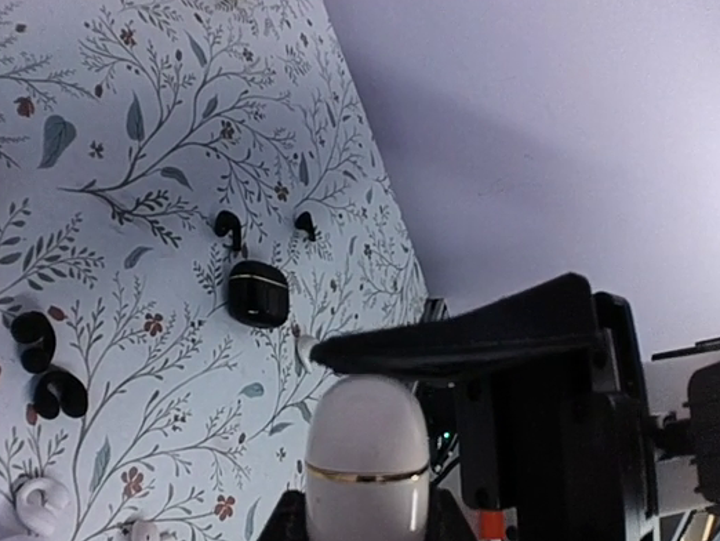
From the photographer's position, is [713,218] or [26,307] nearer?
[26,307]

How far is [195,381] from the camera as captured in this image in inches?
10.48

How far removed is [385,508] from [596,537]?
3.34 inches

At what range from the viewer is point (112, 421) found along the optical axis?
207 mm

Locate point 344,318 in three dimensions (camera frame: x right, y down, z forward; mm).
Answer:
(-15, 46, 451)

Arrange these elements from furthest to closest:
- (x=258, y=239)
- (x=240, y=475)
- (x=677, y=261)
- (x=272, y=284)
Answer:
(x=677, y=261) → (x=258, y=239) → (x=272, y=284) → (x=240, y=475)

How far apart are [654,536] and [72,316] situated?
0.837ft

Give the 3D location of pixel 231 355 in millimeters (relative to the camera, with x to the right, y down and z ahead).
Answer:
(-85, 56, 300)

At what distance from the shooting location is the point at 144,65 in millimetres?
263

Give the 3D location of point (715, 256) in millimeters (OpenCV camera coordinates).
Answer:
(530, -22, 565)

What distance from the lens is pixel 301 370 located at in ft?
1.213

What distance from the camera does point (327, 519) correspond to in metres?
0.069

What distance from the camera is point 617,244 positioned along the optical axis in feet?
2.018

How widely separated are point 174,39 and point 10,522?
31.1cm

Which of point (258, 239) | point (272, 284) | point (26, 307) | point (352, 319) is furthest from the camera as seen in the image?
point (352, 319)

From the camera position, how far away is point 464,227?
0.681 m

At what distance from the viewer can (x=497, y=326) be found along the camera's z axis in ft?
0.403

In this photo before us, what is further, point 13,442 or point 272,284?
point 272,284

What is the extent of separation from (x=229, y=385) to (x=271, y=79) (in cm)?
27.3

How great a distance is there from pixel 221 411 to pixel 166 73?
0.226 meters

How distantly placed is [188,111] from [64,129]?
0.346 ft

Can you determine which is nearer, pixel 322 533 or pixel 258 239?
pixel 322 533

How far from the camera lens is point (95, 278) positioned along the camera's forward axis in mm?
216
